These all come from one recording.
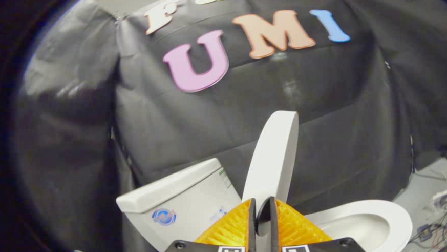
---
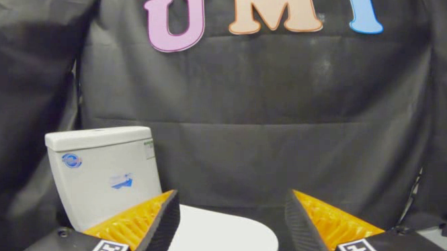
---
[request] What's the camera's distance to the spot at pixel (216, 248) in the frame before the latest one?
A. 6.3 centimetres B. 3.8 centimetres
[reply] A
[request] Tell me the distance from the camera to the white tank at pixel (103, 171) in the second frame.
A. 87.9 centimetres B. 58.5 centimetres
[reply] B
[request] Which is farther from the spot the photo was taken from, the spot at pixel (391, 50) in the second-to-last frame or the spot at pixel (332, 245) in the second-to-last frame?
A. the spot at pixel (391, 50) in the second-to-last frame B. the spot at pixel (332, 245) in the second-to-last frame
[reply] A
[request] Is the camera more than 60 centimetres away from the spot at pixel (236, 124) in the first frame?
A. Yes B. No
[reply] A
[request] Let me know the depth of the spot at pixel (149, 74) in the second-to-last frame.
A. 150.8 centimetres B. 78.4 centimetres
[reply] B
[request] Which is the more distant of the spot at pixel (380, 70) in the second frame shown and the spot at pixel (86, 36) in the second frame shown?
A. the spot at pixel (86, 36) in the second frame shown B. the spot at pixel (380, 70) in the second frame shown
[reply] A
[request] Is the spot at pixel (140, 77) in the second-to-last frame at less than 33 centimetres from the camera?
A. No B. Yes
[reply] A
